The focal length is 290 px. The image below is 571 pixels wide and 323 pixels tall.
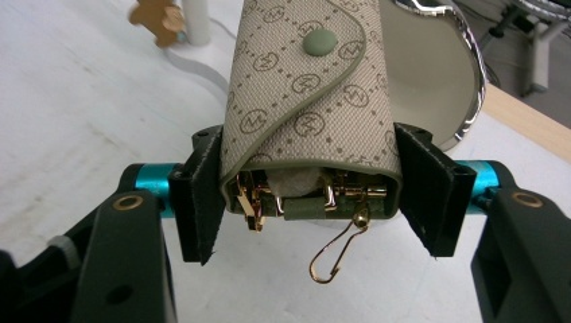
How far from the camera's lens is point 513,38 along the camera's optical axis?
1442mm

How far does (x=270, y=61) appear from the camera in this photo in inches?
3.95

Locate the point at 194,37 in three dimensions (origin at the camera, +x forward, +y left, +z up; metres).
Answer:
(0.242, 0.075, 0.103)

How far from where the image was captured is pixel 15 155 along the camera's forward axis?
0.194 m

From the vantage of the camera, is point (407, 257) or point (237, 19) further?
point (237, 19)

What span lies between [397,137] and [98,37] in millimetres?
273

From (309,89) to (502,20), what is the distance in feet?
3.646

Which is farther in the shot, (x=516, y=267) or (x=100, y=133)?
(x=100, y=133)

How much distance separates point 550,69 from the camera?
1.350m

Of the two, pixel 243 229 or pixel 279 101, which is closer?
pixel 279 101

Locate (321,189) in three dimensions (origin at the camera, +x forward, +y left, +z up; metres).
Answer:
(0.094, -0.012, -0.009)

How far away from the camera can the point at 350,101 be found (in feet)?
0.297

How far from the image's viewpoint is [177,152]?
0.696 ft

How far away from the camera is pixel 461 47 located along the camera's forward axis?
14.7 centimetres

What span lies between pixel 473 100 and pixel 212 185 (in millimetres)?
130

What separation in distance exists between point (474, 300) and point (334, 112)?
0.192m

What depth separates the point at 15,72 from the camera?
0.736ft
